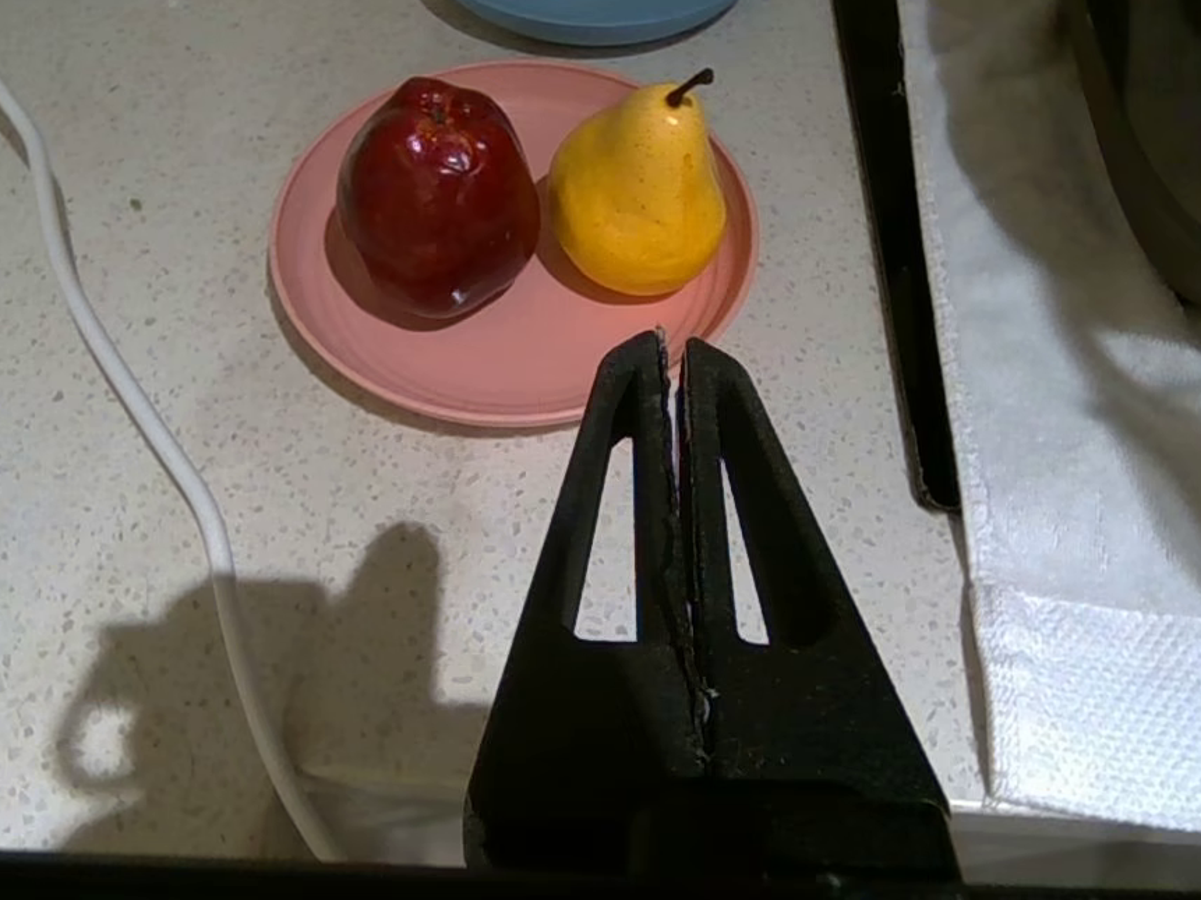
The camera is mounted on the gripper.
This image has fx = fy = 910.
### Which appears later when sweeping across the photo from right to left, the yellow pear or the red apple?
The red apple.

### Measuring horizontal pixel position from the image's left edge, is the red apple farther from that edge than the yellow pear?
No.

